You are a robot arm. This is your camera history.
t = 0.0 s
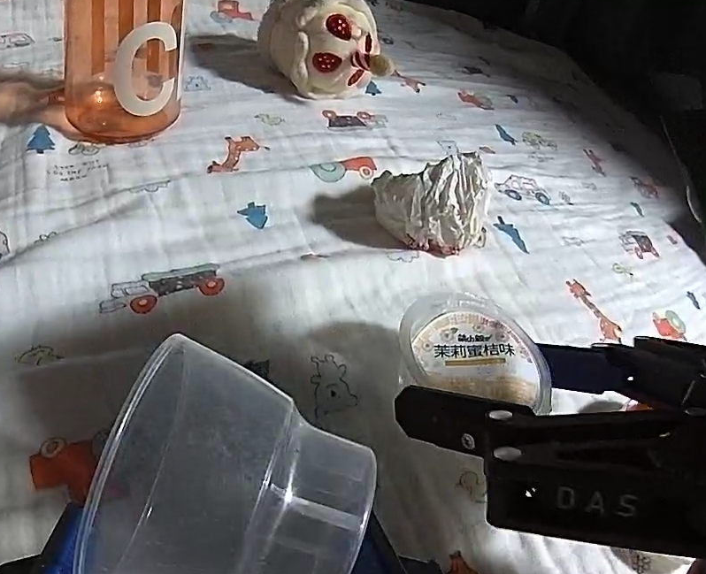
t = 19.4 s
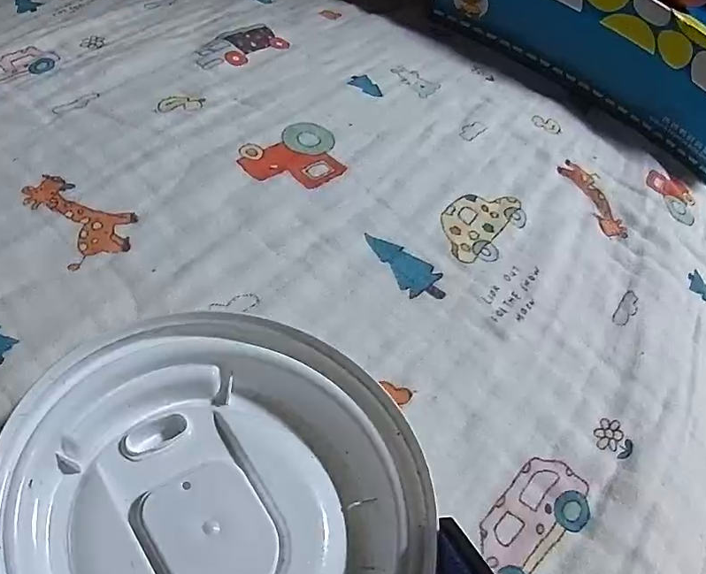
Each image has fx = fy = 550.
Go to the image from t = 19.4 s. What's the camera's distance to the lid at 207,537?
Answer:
0.100 m
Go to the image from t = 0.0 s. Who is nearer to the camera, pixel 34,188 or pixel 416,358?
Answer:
pixel 416,358
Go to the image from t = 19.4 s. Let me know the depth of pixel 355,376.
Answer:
0.122 m
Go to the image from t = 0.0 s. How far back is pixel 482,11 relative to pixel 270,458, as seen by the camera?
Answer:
0.657 m
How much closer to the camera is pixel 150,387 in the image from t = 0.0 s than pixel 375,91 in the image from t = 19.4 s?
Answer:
0.158 m
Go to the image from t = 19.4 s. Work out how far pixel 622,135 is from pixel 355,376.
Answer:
0.267 m
